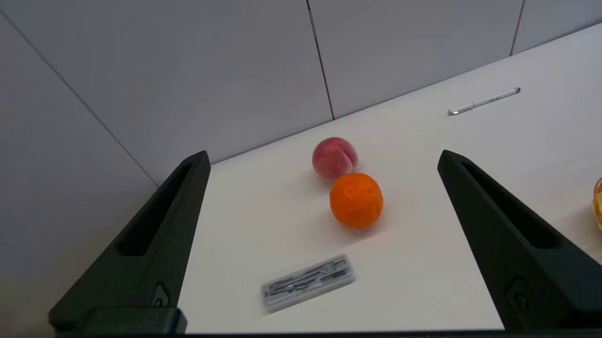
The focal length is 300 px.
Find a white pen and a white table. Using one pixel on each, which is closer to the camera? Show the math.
White pen: pixel (485, 101), depth ≈ 56.2 cm
White table: pixel (423, 263), depth ≈ 38.9 cm
Comparison: 38.9 < 56.2
Closer: white table
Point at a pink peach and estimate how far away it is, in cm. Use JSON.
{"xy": [335, 157], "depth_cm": 47.3}
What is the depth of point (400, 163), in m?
0.515
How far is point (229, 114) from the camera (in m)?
0.576
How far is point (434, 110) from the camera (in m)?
0.583
